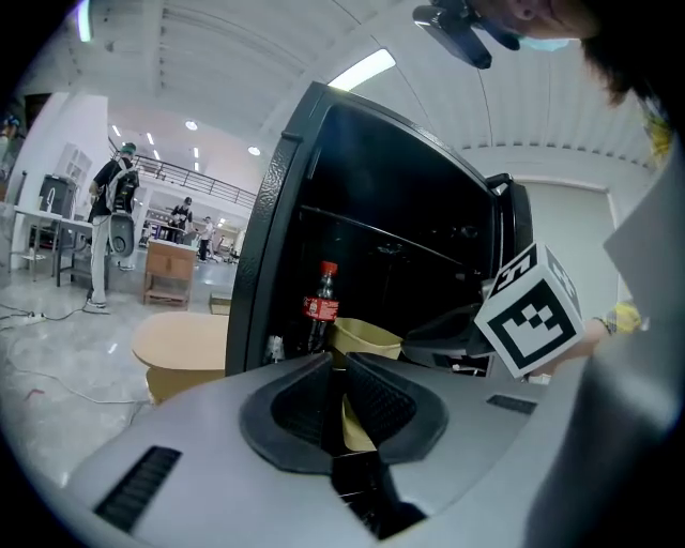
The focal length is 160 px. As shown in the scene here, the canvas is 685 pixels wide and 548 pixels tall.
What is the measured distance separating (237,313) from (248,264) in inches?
1.69

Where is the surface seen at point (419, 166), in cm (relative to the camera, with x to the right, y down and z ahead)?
(11.6, -16.3, 20.2)

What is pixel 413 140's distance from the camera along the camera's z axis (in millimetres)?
166

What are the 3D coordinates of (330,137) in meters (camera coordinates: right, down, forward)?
(-0.016, -0.186, 0.179)

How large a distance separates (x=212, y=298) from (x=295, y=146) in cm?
243.8

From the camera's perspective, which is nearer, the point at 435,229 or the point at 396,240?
the point at 396,240

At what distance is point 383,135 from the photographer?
0.17 meters

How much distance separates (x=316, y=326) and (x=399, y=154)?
0.29 metres

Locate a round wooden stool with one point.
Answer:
(181,336)

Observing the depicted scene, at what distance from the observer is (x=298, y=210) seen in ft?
0.50

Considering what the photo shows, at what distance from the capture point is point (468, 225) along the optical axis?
0.812 ft

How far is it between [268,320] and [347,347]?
0.468ft

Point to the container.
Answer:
[368, 336]

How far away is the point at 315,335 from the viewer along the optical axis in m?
0.25

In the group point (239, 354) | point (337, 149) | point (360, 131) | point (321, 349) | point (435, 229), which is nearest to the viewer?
point (239, 354)

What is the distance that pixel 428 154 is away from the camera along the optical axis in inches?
7.04

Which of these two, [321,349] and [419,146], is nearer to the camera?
[419,146]

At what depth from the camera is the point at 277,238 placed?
130mm

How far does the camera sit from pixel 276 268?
0.429 feet
